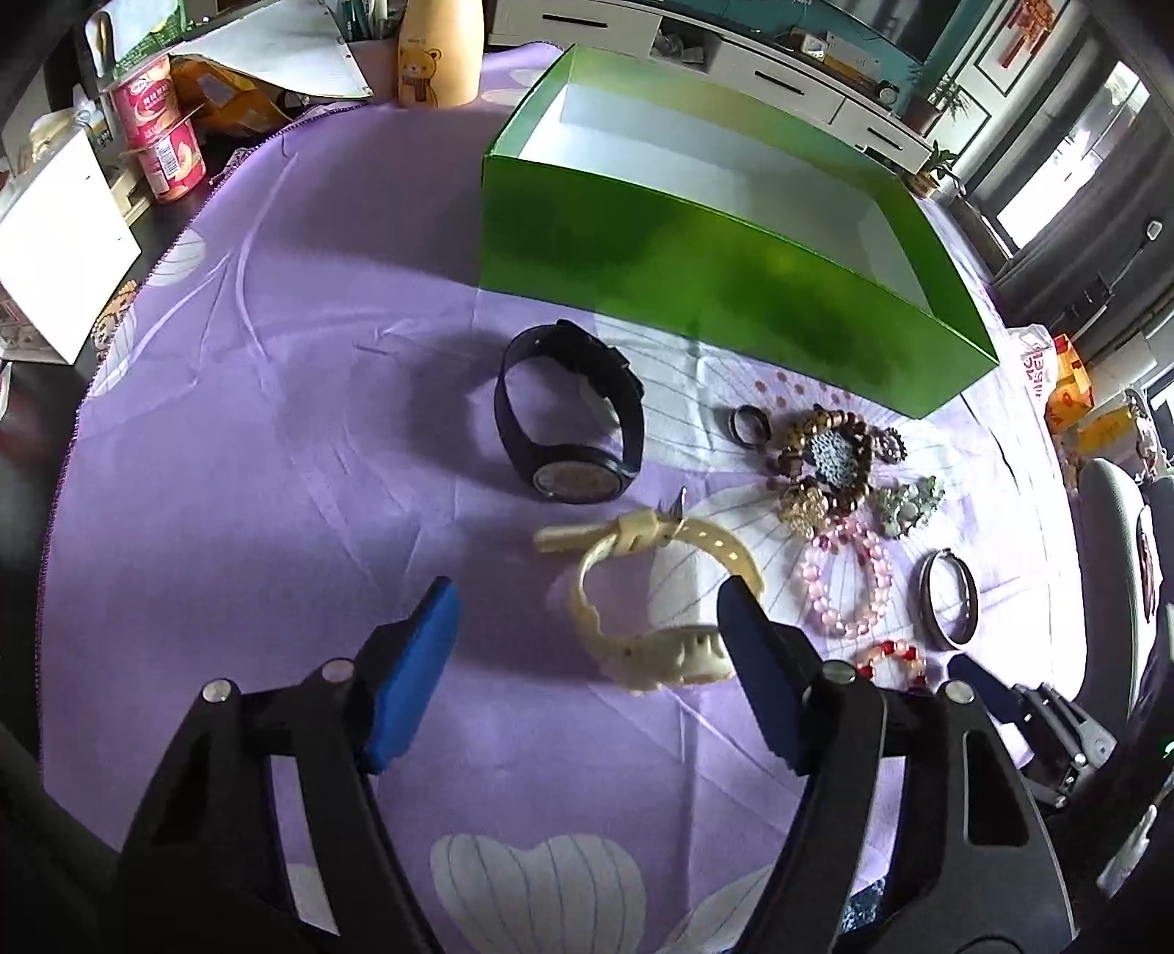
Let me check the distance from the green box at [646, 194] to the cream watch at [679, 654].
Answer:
About 0.150 m.
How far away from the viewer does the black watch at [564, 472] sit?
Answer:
About 0.147 m.
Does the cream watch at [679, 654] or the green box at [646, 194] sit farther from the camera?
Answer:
The green box.
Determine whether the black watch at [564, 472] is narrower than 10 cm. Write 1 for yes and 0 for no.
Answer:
1
